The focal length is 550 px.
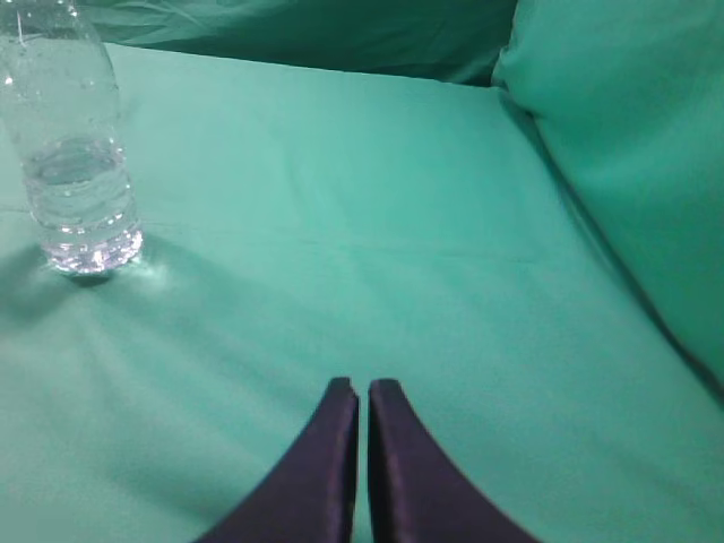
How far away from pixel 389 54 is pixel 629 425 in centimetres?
53.5

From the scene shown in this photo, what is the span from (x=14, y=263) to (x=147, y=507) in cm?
19.2

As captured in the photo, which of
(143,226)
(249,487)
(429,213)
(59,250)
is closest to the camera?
(249,487)

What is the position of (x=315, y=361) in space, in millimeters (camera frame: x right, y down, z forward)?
(-27, 60, 301)

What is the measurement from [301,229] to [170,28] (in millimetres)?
408

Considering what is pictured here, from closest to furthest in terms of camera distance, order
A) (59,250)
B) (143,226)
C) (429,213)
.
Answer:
(59,250) < (143,226) < (429,213)

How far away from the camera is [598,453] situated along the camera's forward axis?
0.27 m

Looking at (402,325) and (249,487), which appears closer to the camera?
(249,487)

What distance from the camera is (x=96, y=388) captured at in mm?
276

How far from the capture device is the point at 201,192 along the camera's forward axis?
42.4 centimetres

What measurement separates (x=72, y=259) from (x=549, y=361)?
28.4 cm

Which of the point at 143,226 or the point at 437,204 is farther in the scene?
the point at 437,204

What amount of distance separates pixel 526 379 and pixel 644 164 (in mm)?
166

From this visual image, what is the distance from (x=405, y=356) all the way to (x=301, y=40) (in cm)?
49.1

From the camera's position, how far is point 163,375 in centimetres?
28.6

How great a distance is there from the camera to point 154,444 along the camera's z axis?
0.838ft

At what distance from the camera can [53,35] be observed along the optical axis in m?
0.26

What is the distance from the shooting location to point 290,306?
1.095 ft

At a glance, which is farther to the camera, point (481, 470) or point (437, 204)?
point (437, 204)

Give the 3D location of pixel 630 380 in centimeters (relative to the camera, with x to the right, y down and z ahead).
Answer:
(14.7, 7.1, 30.9)

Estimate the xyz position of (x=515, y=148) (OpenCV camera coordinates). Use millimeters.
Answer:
(144, -98, 529)

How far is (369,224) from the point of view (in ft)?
1.35

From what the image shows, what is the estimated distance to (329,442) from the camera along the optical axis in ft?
0.29
